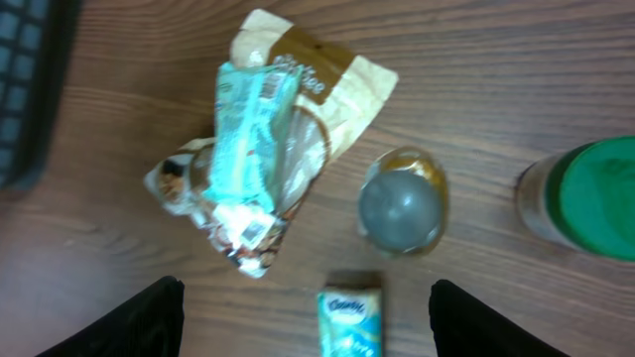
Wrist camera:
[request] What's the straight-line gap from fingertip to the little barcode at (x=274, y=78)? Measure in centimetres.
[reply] 21.0 cm.
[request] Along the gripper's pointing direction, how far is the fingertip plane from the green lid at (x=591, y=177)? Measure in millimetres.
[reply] Close to 84 mm.
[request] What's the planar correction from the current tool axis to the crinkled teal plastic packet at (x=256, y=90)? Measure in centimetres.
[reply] The alignment correction needed for the crinkled teal plastic packet at (x=256, y=90) in the gripper's frame is 5.0 cm to the left and 2.6 cm up.
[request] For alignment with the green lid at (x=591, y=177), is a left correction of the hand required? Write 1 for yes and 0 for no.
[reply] 0
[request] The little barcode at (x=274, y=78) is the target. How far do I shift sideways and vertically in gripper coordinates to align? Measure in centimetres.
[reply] To line the gripper up with the little barcode at (x=274, y=78) in its own frame, it should move 3.5 cm to the left and 3.5 cm up.
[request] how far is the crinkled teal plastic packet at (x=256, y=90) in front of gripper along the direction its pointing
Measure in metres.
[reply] Still 0.199 m.
